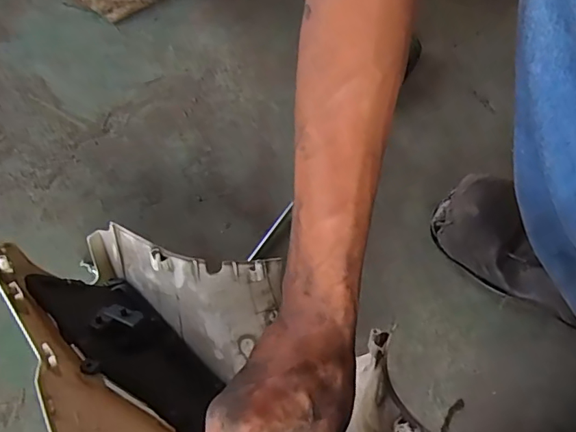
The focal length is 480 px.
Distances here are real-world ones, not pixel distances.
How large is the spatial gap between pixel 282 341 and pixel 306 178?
9.9cm

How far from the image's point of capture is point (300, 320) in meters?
0.288

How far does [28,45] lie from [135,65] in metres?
0.145

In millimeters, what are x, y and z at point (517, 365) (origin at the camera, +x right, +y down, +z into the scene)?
(243, 159, 509)

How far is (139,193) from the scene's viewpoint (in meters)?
0.557

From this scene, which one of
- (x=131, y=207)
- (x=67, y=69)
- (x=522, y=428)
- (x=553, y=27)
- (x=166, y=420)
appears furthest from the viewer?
(x=67, y=69)

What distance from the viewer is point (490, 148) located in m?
0.601

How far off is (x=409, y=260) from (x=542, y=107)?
282 mm

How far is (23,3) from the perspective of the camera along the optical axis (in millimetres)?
668

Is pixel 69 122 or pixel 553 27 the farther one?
pixel 69 122

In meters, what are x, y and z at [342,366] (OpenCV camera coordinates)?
(0.031, 0.087, 0.278)

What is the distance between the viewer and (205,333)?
46.2 centimetres

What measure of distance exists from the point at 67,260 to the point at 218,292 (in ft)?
0.652

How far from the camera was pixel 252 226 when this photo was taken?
1.798 ft

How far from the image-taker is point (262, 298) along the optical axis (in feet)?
1.523

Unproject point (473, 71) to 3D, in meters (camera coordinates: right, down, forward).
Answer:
(0.256, -0.199, 0.658)

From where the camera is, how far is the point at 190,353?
0.480 m

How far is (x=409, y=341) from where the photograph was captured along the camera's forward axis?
0.510 metres

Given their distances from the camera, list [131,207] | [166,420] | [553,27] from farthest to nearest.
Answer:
[131,207] > [166,420] > [553,27]

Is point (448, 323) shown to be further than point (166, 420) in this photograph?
Yes

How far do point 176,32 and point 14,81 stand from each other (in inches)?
8.39

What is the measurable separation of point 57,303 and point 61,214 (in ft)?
0.477

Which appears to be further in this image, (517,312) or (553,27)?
(517,312)
